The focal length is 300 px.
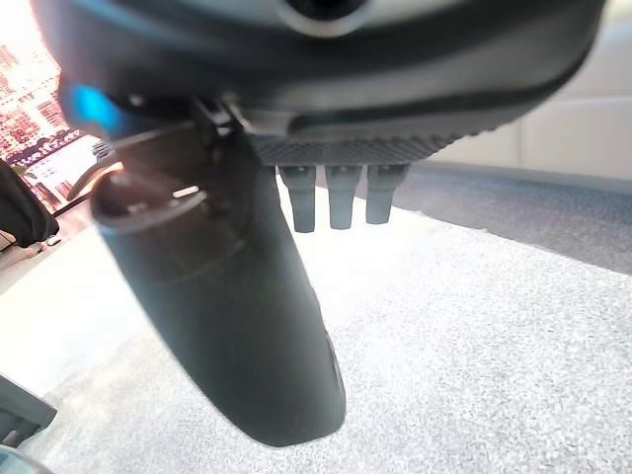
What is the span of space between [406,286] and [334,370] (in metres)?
0.546

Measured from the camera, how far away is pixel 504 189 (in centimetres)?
68.4

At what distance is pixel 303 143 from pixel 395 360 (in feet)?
1.624

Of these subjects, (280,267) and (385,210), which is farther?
(385,210)

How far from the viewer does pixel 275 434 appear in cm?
7.1

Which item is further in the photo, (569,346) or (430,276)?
(430,276)

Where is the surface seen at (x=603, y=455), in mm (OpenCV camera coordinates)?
(303, 217, 299)

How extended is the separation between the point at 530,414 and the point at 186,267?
1.510 ft

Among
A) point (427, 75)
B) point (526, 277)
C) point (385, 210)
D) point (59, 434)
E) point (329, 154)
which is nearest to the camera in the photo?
point (427, 75)

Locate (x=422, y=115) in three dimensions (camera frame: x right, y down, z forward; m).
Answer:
(0.020, -0.024, 0.054)

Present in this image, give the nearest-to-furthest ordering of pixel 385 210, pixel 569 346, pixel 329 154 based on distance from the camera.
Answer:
pixel 329 154
pixel 385 210
pixel 569 346

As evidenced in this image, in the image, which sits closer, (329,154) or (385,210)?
(329,154)

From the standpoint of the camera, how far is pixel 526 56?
0.151 ft

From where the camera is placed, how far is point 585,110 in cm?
43.6

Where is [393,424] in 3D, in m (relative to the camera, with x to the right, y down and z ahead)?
(0.112, 0.250, 0.421)

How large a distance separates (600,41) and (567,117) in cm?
11.2

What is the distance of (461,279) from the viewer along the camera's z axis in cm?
54.7

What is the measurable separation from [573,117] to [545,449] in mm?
470

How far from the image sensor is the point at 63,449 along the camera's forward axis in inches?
27.18

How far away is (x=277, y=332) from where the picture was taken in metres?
0.062

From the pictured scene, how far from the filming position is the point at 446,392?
419 millimetres

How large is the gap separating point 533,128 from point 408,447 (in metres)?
0.550

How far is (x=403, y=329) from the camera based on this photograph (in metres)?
0.527
